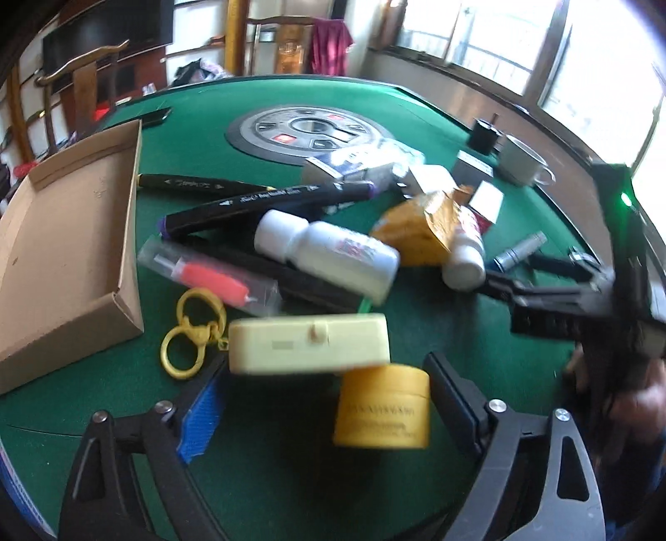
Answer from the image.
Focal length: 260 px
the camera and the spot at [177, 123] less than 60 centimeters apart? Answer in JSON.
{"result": true}
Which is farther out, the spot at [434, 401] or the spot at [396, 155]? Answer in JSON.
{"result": "spot at [396, 155]"}
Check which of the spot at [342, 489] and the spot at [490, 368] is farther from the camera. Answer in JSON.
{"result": "spot at [490, 368]"}
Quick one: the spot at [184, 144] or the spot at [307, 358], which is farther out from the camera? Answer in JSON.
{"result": "spot at [184, 144]"}
